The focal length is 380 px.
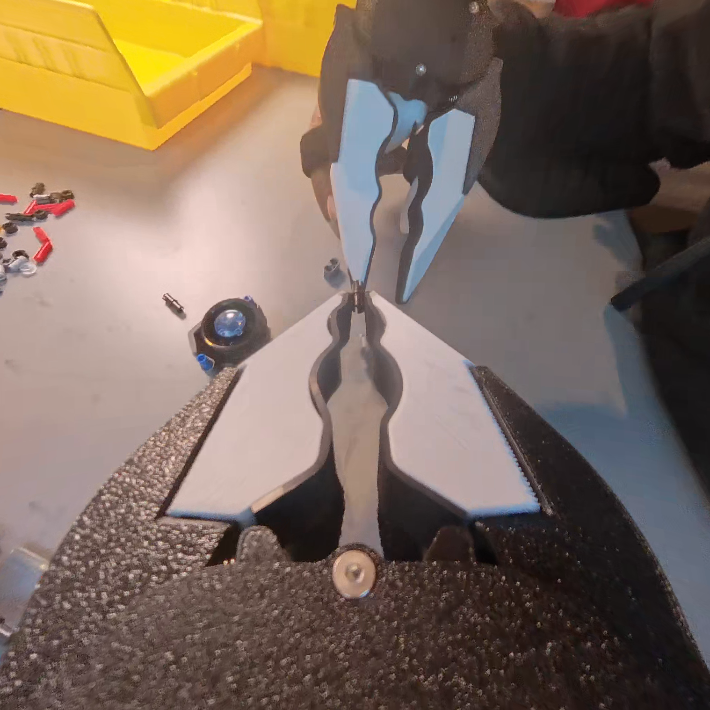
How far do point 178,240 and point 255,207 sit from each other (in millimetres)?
65

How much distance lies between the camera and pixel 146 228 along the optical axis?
0.906ft

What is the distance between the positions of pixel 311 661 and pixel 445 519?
0.101 ft

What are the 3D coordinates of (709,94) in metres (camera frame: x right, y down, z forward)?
(0.264, -0.194, 0.262)

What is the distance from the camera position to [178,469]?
0.073m

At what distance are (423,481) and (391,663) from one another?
28 mm

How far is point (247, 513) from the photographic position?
2.58 inches

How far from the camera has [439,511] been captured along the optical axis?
68mm

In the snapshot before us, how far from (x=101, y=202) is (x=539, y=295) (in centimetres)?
33.6

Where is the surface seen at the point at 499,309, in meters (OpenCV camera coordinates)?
(0.102, -0.032, 0.260)

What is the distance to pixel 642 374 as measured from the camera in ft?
0.787

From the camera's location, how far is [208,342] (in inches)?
7.56

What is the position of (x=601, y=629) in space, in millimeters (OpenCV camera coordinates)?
(31, 34, 48)

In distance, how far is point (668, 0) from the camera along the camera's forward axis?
0.272m

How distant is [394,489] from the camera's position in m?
0.074

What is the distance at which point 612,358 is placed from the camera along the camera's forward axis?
24.5 centimetres

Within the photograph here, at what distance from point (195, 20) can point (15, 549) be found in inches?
19.69
